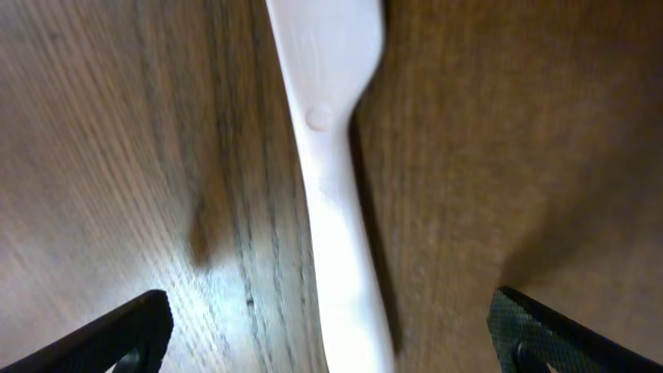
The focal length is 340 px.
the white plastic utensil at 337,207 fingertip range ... 3 centimeters
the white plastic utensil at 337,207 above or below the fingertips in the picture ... above
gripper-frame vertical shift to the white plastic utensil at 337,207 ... 3 centimeters up
